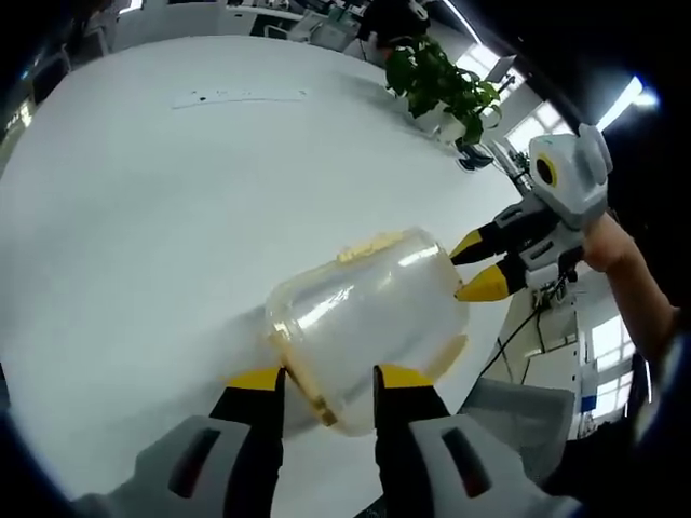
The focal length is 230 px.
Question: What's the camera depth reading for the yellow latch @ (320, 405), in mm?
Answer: It's about 106 millimeters away.

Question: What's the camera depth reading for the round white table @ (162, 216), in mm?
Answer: It's about 166 millimeters away.

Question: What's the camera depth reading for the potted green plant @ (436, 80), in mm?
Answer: It's about 396 millimeters away.

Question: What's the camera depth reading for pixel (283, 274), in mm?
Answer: It's about 204 millimeters away.

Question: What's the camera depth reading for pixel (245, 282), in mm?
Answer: It's about 184 millimeters away.

